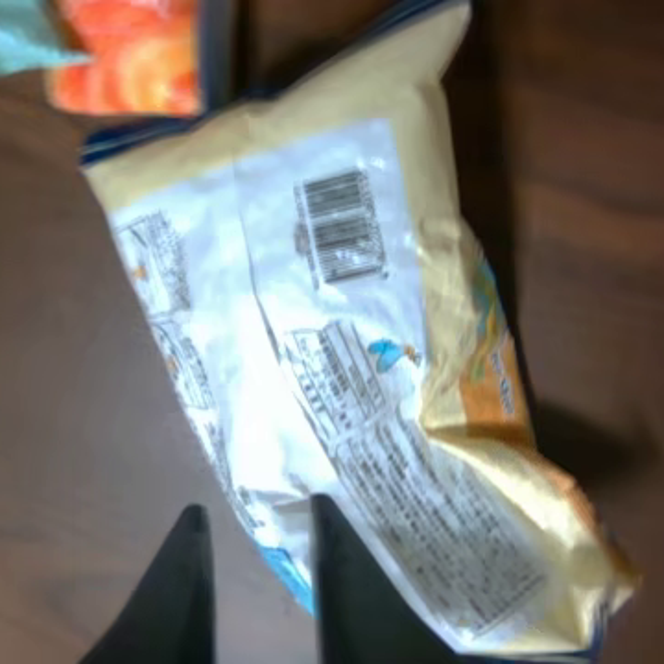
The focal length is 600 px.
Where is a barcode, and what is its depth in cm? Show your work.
Location: (345, 233)
Opposite edges: (331, 177), (355, 278)
Size in pixels = √((355 - 331)² + (278 - 177)²) = 104 px
Physical size ≈ 2.6 cm
Distance from the camera = focal length × physical size / size in pixels = 600 × 2.6 / 104 = 15.0 cm
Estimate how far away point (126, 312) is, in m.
0.237
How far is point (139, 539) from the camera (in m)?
0.280
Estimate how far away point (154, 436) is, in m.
0.255
